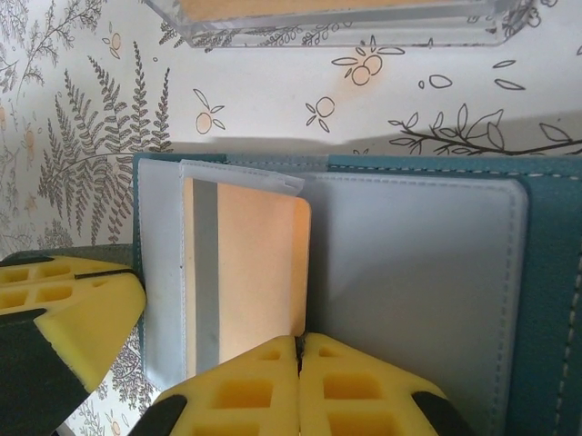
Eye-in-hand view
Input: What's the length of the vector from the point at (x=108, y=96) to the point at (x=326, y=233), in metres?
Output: 0.141 metres
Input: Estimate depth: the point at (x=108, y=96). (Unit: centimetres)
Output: 16.9 centimetres
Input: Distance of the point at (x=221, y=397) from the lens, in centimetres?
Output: 6.8 centimetres
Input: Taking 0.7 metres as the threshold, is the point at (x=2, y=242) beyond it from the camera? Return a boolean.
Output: false
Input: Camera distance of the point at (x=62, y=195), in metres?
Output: 0.213 metres
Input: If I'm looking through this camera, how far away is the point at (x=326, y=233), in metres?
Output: 0.089 metres
